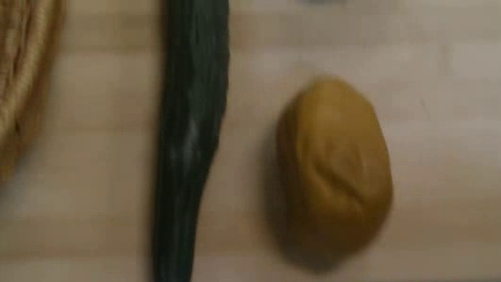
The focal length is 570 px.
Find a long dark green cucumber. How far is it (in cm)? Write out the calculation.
Position in the image: (188, 142)
Edges: (155, 158), (211, 161)
Size in the image = sqrt((211 - 155)**2 + (161 - 158)**2) = 56 px
True size ~ 3.1 cm
Distance = focal length * true size / size in the image = 570 * 3.1 / 56 = 31.6 cm
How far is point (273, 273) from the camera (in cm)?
32.2
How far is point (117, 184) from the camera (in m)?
0.328
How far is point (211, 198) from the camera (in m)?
0.328
